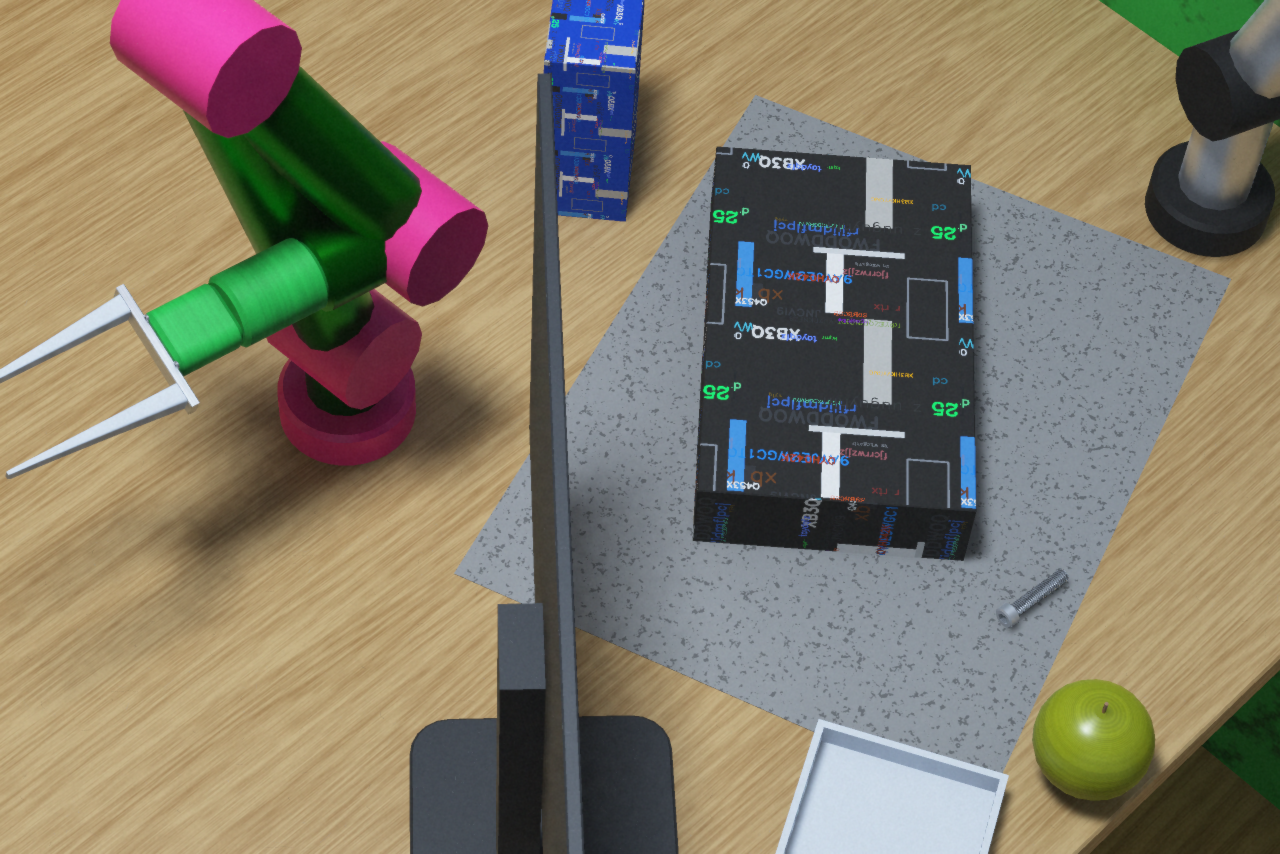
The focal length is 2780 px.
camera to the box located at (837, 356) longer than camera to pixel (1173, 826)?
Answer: No.
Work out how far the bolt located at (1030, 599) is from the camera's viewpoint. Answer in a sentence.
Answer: Measured from the camera, the bolt located at (1030, 599) is 1.89 metres away.
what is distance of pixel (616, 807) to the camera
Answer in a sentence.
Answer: The distance from the camera to pixel (616, 807) is 1.78 metres.
